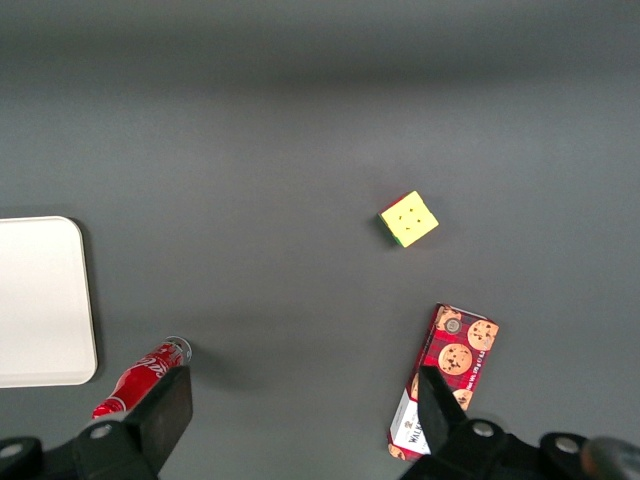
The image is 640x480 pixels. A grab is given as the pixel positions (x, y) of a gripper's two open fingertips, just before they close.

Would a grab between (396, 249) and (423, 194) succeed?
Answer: Yes

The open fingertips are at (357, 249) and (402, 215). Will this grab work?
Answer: No

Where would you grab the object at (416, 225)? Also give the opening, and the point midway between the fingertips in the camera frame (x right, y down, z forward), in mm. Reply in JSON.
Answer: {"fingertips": [[382, 234], [427, 202]], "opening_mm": 78, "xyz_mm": [115, -31, 551]}

